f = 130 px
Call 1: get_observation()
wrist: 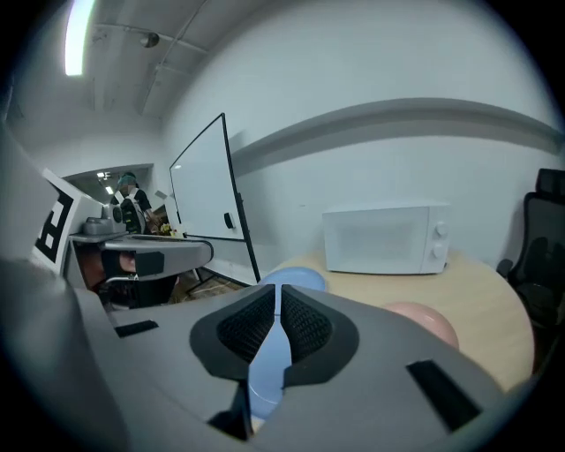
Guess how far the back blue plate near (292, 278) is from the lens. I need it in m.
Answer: 0.517 meters
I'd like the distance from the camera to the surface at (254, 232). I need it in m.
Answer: 1.255 meters
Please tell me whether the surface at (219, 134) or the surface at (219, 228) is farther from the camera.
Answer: The surface at (219, 228)
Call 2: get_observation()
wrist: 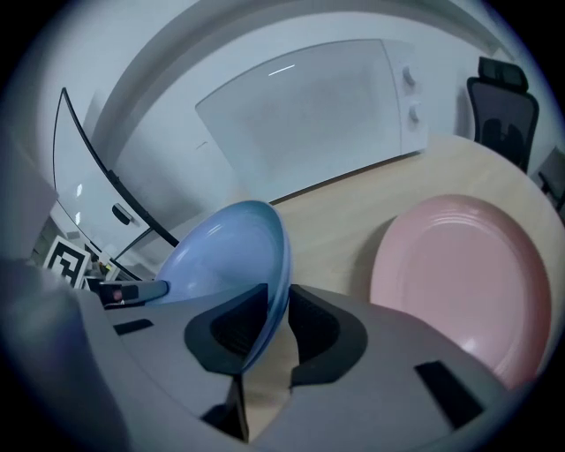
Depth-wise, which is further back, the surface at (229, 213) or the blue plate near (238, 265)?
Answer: The surface at (229, 213)
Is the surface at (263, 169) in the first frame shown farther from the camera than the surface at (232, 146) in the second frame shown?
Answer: Yes
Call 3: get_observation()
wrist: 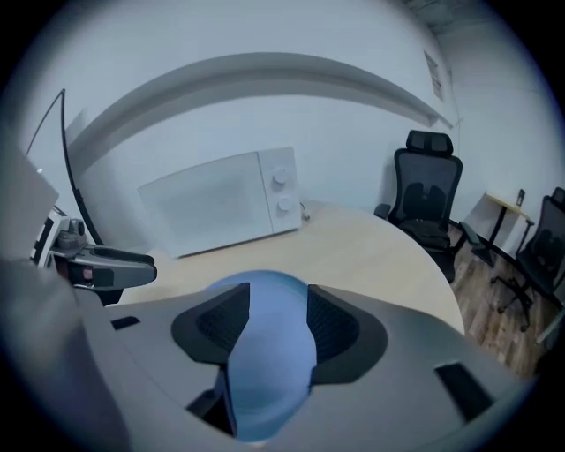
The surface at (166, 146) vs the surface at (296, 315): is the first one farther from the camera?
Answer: Yes
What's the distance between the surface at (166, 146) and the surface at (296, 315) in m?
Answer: 0.909 meters
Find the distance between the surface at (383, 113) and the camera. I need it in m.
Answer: 0.710 meters
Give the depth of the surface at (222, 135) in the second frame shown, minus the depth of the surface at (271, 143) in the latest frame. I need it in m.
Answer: -0.462 meters
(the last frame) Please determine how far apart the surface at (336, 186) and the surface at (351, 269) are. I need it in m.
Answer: 0.722 meters
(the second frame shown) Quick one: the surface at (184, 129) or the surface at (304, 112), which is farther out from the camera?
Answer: The surface at (184, 129)
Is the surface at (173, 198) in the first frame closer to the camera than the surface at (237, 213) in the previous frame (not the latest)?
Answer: No
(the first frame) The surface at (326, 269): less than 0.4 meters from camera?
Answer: No
